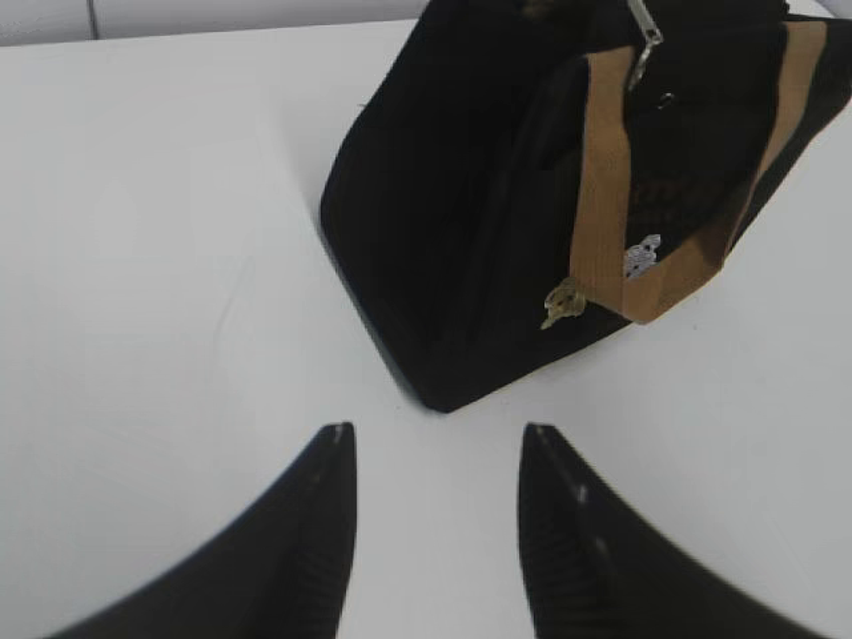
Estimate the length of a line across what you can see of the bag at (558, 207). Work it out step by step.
Physical size ≈ 26.0 cm
Edge pixels: (321, 207), (763, 207)
Size in the image = 763 − 321 = 442 px
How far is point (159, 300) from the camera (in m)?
0.37
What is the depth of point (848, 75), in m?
0.32
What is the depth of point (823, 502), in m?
0.39
